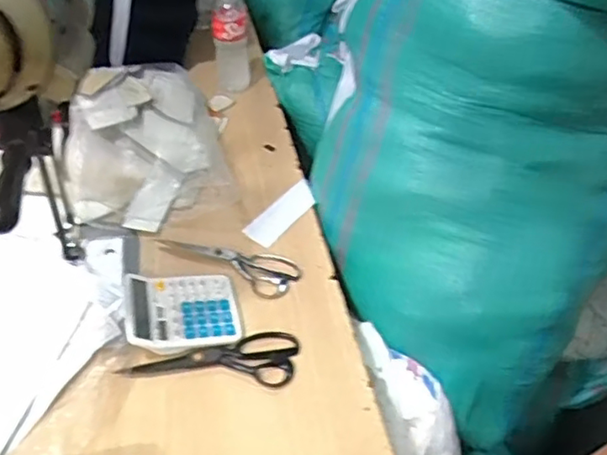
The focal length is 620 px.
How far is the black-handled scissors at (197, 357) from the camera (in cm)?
78.1
